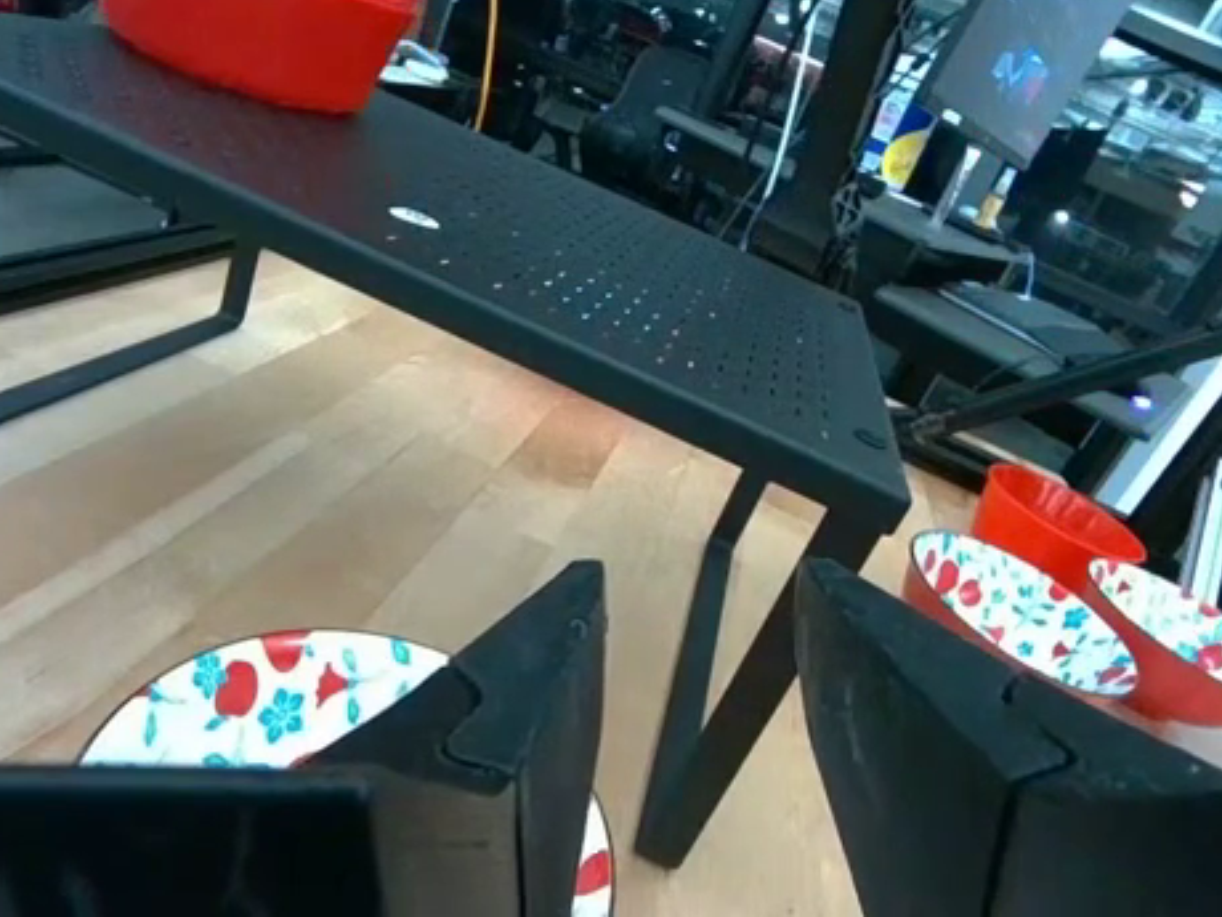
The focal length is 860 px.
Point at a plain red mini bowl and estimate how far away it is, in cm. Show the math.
Position in the image: (274, 27)
Opposite edges: (120, 37), (402, 37)
Size in pixels = 402 - 120 = 282 px
Physical size: about 10.1 cm
Distance = focal length * physical size / size in pixels = 860 * 10.1 / 282 = 30.8 cm
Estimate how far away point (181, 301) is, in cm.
48.6
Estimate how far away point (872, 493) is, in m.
0.21
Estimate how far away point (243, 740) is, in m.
0.23
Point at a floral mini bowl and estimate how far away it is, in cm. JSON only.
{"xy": [1215, 679], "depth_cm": 44.2}
